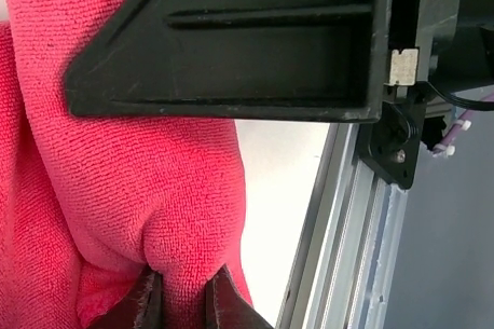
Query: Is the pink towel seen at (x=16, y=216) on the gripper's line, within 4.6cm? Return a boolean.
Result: false
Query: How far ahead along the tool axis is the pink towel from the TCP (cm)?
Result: 0.9cm
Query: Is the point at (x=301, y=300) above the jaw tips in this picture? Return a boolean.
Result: false
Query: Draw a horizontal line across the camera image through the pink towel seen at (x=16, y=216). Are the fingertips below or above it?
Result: below
